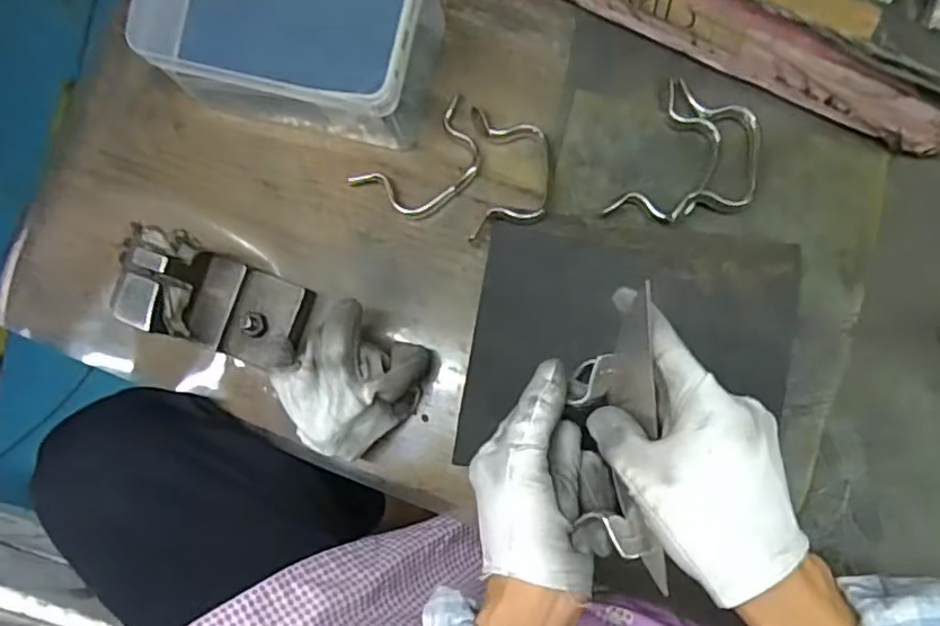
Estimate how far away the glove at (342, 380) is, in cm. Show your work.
Edges: (419, 345), (323, 457)
Physical size ≈ 9.5 cm
Apparent size = √((419 − 323)² + (457 − 345)²) = 148 px
Focal length ≈ 670 px
Distance from the camera = focal length × physical size / apparent size = 670 × 9.5 / 148 = 43.0 cm
